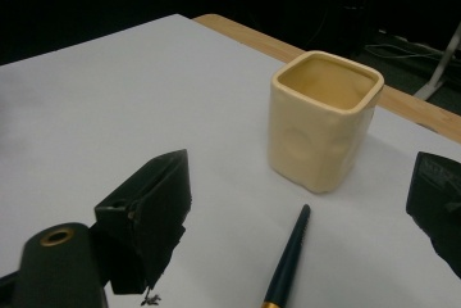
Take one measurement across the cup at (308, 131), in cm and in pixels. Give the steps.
True span: about 12.9 cm
Edge pixels: (291, 180), (337, 57)
Span in pixels = sqrt((337 - 291)^2 + (180 - 57)^2) = 131 px
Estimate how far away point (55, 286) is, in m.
0.05
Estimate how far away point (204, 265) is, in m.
0.23
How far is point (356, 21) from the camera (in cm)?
167.5
